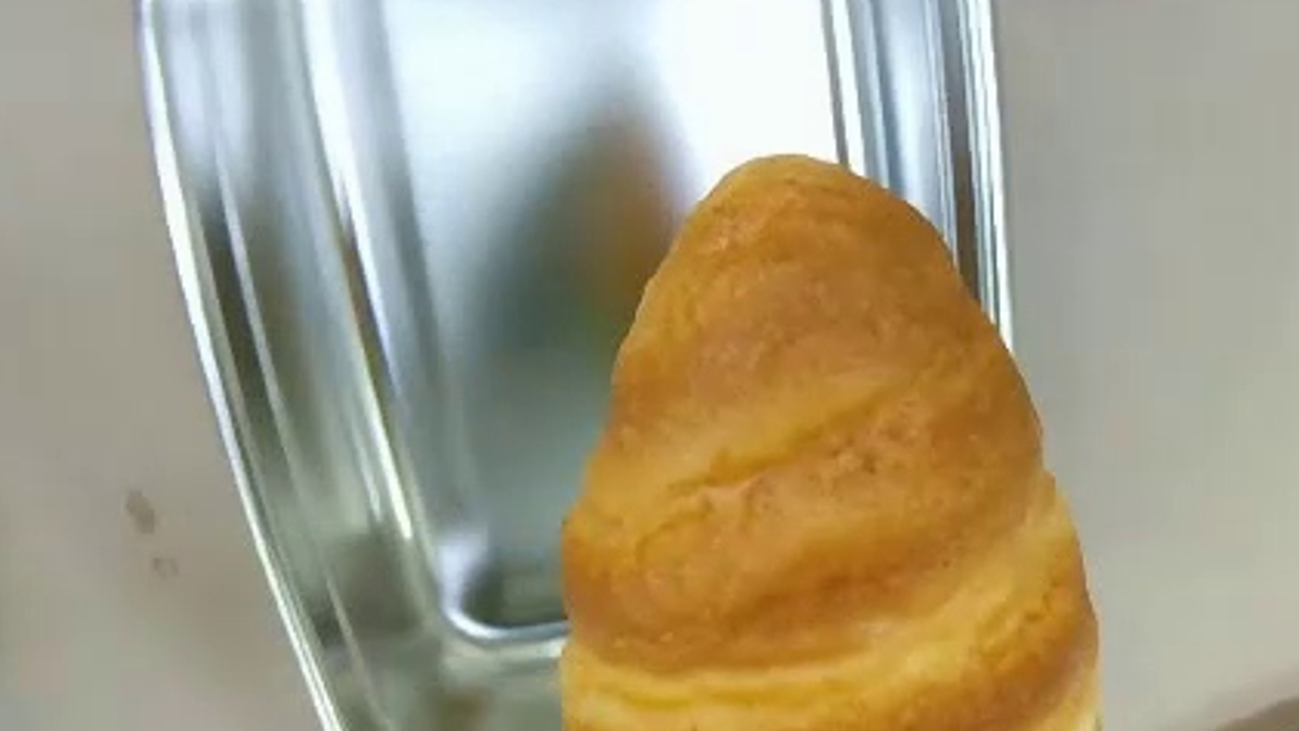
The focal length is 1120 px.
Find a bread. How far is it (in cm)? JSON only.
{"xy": [831, 661], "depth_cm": 9.6}
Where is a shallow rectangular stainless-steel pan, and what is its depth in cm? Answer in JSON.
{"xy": [455, 63], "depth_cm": 19.6}
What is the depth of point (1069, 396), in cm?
24.6
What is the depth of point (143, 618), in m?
0.234
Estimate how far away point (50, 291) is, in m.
0.202
